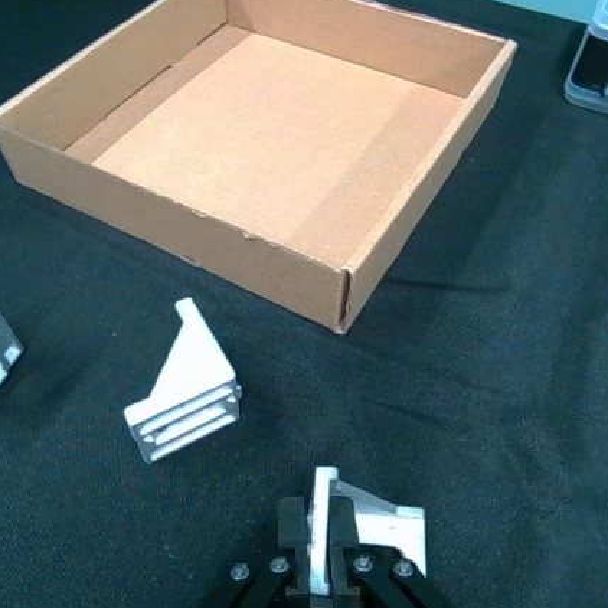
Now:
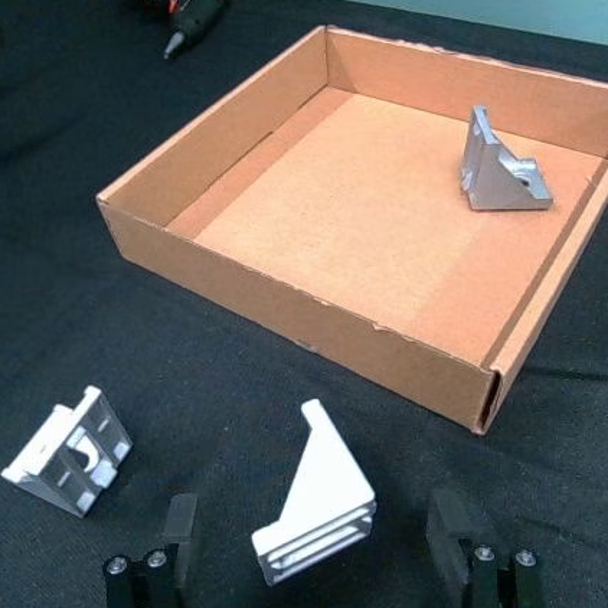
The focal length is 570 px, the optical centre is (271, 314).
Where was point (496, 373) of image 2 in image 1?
[346, 273]
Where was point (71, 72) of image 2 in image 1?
out of view
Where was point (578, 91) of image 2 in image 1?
[449, 36]
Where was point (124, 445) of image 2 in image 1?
[15, 350]
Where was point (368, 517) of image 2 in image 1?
[233, 399]
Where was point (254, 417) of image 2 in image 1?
[140, 324]
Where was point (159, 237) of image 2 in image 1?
[51, 158]
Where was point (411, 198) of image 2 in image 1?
[298, 131]
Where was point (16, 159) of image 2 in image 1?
out of view
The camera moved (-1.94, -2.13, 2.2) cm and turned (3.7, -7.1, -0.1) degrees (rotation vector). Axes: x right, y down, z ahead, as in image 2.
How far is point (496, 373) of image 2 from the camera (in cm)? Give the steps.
In image 1: (346, 273)
Lens distortion: small
Corrected for the turn = (346, 273) rotated by (-3.7, 7.1, 0.1) degrees = (419, 310)
Disparity in x = 419 - 496 = -77 px
Pixels from centre = 419 - 271 = 148 px
Depth = (focal length * move right - pixels from centre * move ahead) / disparity = (570 * (-1.94) - 148 * 2.2) / (-77) = (-1105.8 - 325.6) / (-77) = -1431.4 / (-77) = 18.6 cm
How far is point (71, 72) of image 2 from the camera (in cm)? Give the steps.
In image 1: out of view, so can't triangulate
Depth ~ 45.1 cm
